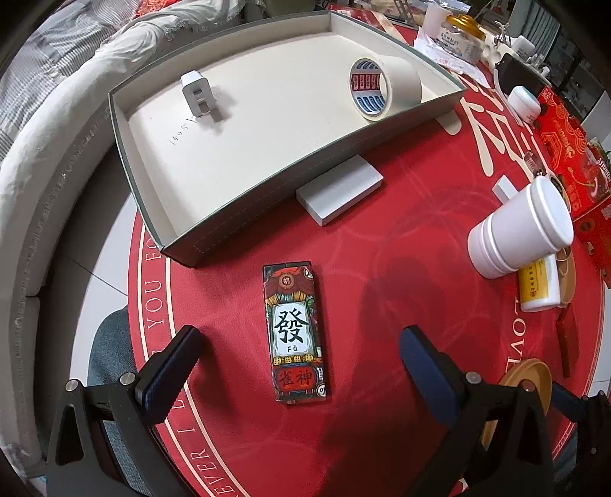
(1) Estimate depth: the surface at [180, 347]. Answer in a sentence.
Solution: That's 8.9 centimeters.
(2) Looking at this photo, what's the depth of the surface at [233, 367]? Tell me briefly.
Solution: Depth: 10.7 centimeters.
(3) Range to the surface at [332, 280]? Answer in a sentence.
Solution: It's roughly 12.0 centimeters from the lens.
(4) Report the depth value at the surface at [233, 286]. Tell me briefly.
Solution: Roughly 12.0 centimeters.
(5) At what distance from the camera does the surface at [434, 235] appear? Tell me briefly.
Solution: 12.8 centimeters, roughly.
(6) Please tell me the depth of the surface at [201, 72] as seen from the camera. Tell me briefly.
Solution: About 16.6 centimeters.
